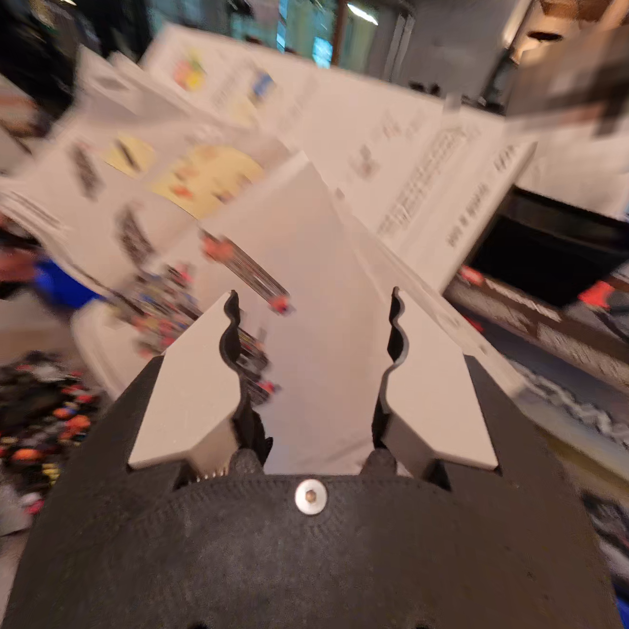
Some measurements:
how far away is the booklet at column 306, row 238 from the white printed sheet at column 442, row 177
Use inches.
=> 4.9 in
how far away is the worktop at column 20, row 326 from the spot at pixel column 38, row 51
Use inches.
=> 206.8 in
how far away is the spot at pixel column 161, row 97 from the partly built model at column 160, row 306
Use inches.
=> 9.7 in
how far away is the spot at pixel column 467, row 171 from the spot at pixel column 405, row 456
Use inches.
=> 9.3 in
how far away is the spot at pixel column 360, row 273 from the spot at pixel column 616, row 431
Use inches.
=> 7.9 in
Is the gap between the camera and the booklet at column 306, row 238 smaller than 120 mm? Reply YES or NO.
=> NO
